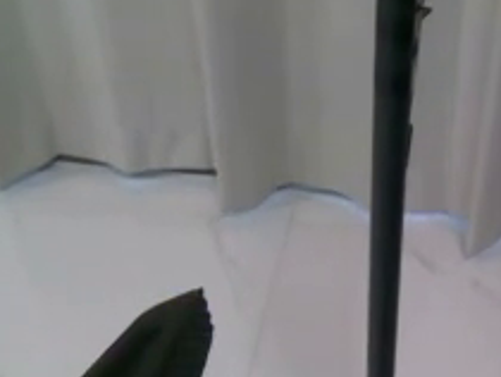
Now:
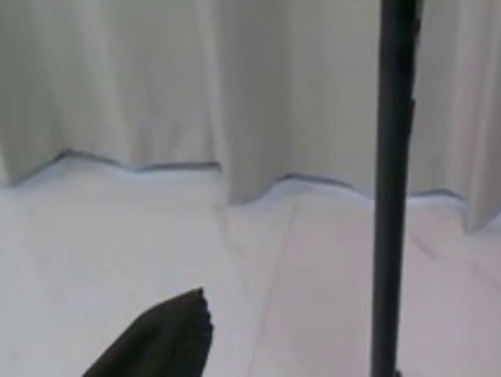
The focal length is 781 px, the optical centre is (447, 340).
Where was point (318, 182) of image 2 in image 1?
[315, 192]
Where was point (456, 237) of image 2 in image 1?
[456, 258]
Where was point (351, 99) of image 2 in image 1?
[352, 108]
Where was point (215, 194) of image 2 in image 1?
[210, 203]
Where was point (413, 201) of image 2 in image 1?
[412, 217]
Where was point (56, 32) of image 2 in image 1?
[46, 37]
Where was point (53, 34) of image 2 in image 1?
[44, 39]
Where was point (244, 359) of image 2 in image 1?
out of view
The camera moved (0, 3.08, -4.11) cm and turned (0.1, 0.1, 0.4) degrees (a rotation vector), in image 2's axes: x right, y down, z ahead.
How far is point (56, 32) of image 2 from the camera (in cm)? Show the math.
In image 1: (46, 37)
Lens distortion: too large to triangulate
Depth ≈ 119.1 cm
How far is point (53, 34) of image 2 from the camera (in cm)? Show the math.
In image 1: (44, 39)
Lens distortion: too large to triangulate
Depth ≈ 119.1 cm
